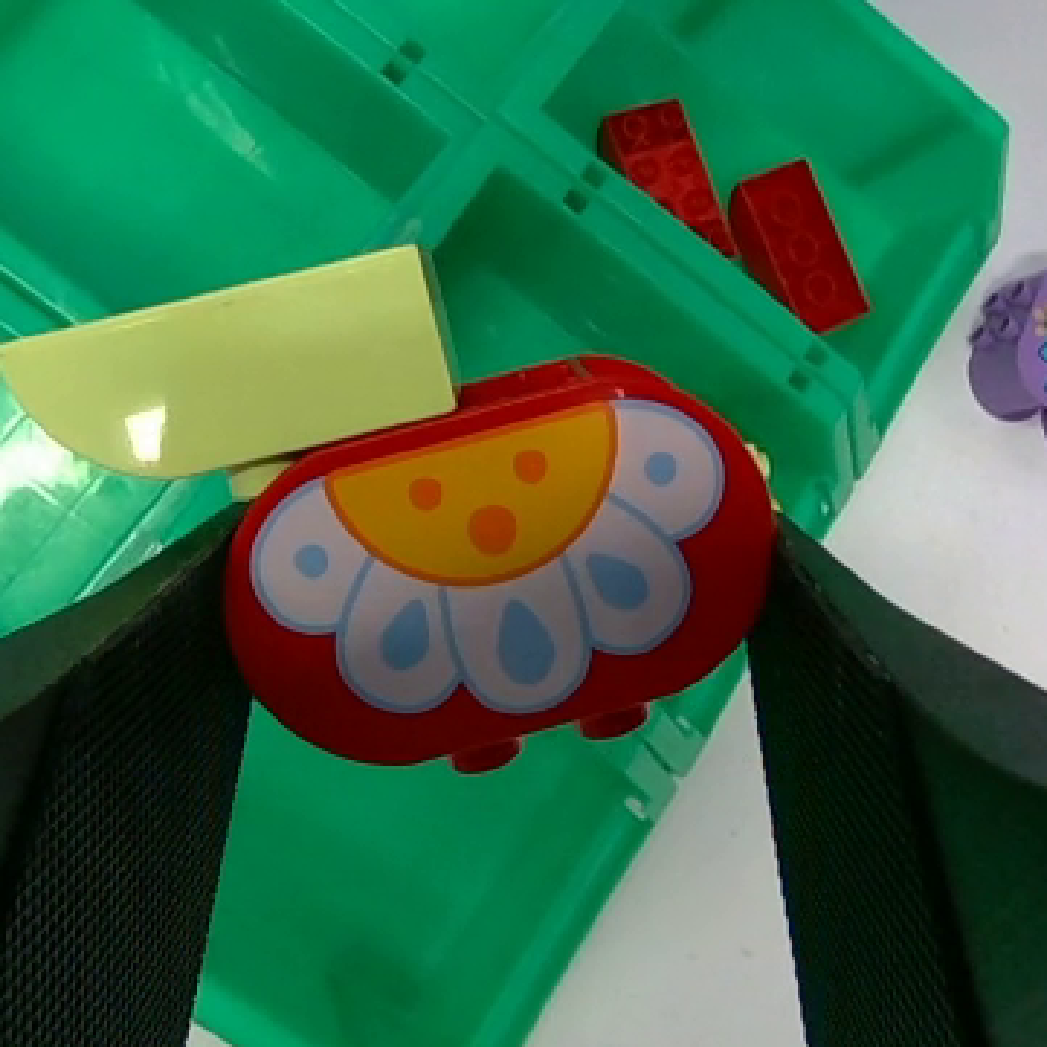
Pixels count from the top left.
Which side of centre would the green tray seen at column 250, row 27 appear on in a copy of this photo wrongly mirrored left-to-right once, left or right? right
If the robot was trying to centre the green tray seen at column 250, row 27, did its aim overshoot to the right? yes
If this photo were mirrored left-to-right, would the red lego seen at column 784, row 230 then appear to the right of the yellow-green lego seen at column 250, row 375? no
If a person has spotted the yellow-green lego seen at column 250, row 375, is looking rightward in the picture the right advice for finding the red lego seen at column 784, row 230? yes
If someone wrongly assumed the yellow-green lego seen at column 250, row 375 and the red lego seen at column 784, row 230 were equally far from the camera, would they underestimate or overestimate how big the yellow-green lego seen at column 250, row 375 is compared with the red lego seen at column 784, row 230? overestimate
